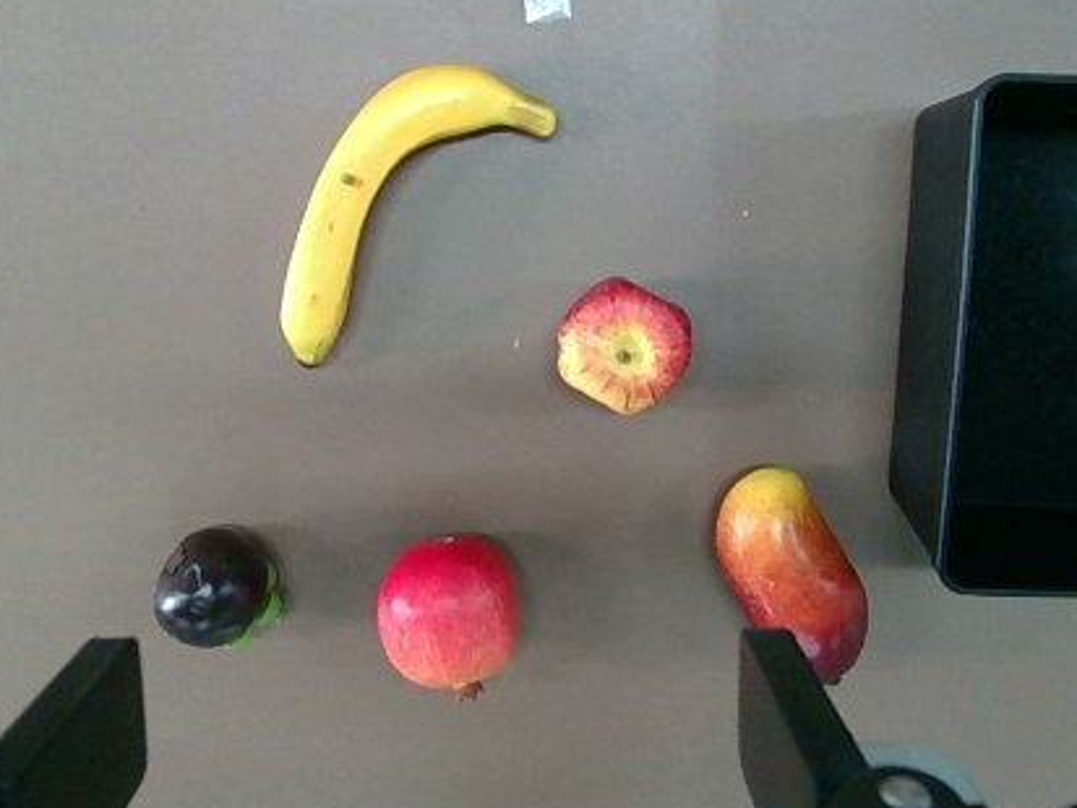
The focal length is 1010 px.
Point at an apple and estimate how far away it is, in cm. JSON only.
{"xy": [627, 340], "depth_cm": 50.1}
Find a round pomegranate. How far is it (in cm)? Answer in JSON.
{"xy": [447, 608], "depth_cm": 51.6}
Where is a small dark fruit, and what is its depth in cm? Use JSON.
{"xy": [217, 587], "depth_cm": 53.3}
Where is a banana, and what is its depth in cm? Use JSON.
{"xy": [431, 105], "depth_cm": 51.7}
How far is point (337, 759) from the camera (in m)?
0.595
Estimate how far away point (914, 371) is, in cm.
52.1
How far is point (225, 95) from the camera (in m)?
0.551
